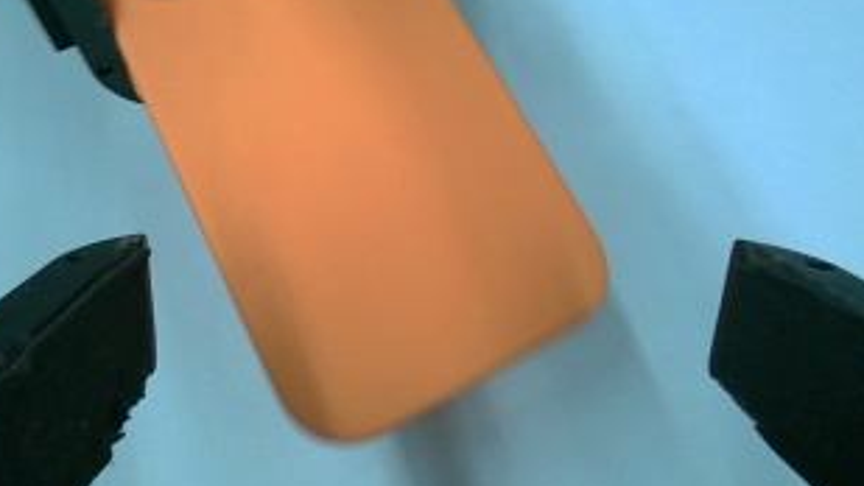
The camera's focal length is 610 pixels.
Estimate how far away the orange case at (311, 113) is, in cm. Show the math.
Actual size ≈ 7.4 cm
Opposite edges: (179, 176), (473, 38)
Size in the image = √((473 − 179)² + (176 − 38)²) = 325 px
Distance from the camera = focal length × actual size ÷ size in the image = 610 × 7.4 ÷ 325 = 13.9 cm
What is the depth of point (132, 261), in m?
0.084
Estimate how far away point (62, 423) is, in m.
0.068
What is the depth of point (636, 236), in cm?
19.6
